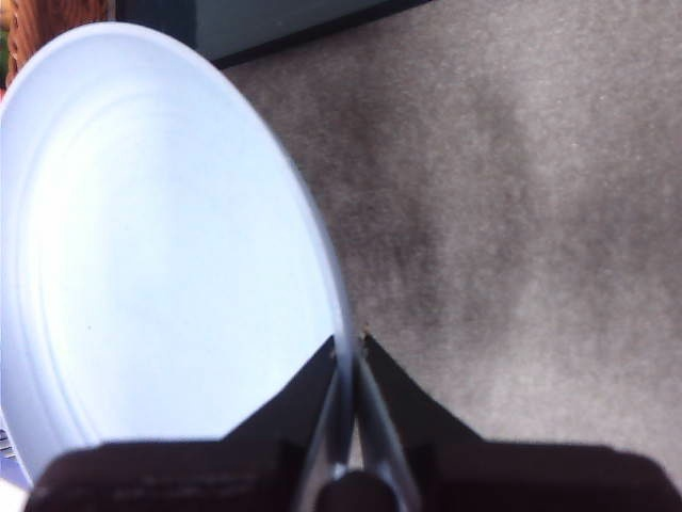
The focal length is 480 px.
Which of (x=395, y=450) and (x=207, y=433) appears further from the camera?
(x=207, y=433)

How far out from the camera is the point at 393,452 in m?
0.081

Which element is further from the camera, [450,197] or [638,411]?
[450,197]

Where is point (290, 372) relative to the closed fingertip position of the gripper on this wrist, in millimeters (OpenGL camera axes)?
(-20, -9, -35)

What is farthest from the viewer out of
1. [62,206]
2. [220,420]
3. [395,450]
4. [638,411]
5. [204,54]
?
[204,54]

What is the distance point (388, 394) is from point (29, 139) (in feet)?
0.586

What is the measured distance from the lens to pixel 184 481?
0.174ft

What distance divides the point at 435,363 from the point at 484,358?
2.0 cm

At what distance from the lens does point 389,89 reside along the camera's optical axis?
206 mm

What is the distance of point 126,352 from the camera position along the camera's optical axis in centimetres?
20.5

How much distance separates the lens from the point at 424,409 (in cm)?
9.0

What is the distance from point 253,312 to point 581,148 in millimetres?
126

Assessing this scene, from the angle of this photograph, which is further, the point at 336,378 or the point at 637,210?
the point at 637,210

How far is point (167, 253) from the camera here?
7.28 inches

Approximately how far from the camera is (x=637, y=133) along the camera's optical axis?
156 mm

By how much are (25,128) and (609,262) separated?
0.219 meters

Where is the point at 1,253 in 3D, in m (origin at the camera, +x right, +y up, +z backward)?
(-0.153, 0.001, -0.212)

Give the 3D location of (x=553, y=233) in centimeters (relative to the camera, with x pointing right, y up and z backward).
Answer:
(7.2, 0.8, -17.0)

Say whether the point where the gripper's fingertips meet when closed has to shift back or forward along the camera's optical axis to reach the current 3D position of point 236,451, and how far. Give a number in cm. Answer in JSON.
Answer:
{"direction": "back", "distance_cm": 6.6}

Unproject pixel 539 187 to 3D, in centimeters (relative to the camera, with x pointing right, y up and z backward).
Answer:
(6.8, 2.4, -17.3)

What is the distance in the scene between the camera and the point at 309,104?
0.230 meters

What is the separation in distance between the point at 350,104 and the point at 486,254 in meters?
0.092

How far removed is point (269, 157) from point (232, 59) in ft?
0.447

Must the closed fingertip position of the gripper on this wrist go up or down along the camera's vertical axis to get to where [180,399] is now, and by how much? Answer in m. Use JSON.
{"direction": "down", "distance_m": 0.028}

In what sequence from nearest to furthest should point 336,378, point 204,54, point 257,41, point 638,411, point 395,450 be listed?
point 395,450, point 336,378, point 638,411, point 257,41, point 204,54

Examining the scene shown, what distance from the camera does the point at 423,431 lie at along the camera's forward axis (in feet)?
0.270

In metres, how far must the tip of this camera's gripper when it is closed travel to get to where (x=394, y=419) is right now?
0.038
